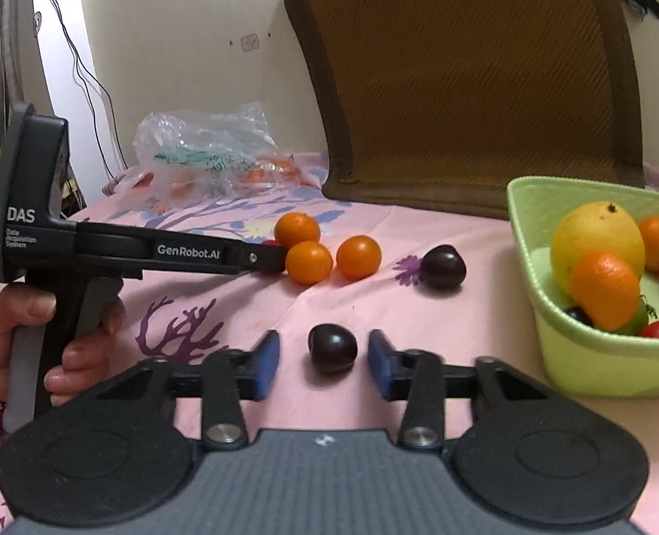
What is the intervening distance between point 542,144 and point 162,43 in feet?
2.098

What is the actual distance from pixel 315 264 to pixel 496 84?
259 mm

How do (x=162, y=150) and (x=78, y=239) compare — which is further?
(x=162, y=150)

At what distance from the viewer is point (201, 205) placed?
0.425m

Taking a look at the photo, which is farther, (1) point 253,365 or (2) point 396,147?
(2) point 396,147

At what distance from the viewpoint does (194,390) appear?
86 millimetres

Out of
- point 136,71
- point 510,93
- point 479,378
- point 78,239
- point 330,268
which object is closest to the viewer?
point 479,378

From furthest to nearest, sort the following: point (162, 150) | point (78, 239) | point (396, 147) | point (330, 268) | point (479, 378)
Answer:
point (162, 150) > point (396, 147) > point (330, 268) > point (78, 239) > point (479, 378)

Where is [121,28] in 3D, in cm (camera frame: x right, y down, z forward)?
(-45.7, -52.6, 48.3)

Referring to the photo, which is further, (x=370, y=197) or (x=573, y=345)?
(x=370, y=197)

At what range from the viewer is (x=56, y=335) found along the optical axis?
5.35 inches

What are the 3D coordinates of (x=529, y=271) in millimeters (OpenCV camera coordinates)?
(79, 2, 115)

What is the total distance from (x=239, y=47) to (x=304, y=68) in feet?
0.400

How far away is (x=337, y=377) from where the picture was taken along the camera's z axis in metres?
0.159

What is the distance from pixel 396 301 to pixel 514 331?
7.4cm

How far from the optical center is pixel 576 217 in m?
0.147

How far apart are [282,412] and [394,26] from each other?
36.8cm

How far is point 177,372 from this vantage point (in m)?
0.083

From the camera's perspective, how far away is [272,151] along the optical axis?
17.20 inches

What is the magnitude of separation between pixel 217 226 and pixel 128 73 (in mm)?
546

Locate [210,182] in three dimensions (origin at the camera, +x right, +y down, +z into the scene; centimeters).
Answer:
(-15.9, -11.4, 41.7)

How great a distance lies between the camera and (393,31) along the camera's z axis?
29.0 centimetres

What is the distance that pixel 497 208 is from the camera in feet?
0.916
